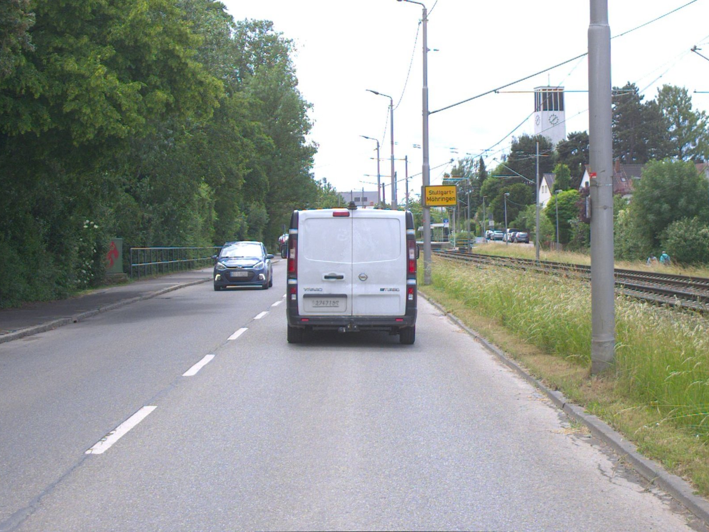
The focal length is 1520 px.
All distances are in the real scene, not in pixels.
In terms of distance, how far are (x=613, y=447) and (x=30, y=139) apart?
24.1 m

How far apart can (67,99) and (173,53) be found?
152 inches

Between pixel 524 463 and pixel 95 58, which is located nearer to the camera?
pixel 524 463

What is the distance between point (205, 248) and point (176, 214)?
23.1ft

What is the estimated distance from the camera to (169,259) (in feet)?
212

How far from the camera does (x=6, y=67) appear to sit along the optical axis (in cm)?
2377

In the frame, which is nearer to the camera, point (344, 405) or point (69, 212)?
point (344, 405)

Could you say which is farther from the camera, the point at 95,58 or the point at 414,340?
the point at 95,58

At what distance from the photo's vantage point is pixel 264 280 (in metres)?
46.9

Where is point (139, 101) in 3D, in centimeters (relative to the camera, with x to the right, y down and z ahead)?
(-440, -334, 3111)

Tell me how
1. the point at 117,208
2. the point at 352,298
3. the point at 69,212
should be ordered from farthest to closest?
1. the point at 117,208
2. the point at 69,212
3. the point at 352,298

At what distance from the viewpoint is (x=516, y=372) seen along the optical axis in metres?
18.1

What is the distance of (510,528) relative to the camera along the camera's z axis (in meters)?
8.24

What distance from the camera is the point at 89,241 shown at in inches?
1696

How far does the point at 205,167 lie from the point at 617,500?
175 ft

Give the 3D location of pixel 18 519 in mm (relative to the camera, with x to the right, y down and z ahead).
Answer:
(-1830, 1372, 8296)

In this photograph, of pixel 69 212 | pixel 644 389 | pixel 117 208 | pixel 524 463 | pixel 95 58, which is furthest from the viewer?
pixel 117 208

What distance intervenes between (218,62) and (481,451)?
28882mm

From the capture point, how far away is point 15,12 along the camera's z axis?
23.8 meters

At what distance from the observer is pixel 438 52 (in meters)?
46.5

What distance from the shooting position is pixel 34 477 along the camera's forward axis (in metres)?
9.85

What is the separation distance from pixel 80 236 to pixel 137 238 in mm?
13287

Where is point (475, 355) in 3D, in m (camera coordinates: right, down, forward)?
(1.63, 1.20, 20.45)
